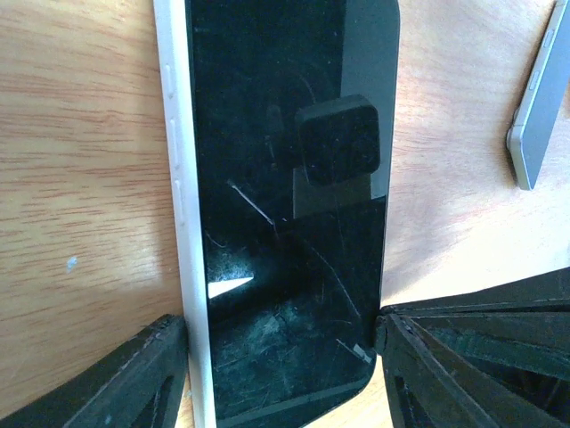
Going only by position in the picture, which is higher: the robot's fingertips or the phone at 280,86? In the picture, the phone at 280,86 appears higher than the robot's fingertips.
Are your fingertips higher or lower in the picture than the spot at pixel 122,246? The fingertips are lower in the picture.
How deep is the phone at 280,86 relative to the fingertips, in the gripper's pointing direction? Roughly 0.027 m.
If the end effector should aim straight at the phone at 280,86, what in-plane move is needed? Move the gripper 0.002 m to the left and 0.061 m up.
